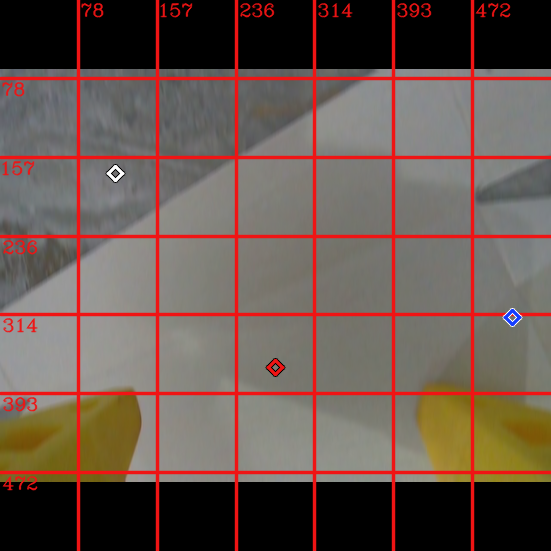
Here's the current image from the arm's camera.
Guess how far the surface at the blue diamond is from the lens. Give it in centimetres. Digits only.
8.4
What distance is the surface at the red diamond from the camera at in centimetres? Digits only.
10.9
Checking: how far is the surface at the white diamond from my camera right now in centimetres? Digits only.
11.9
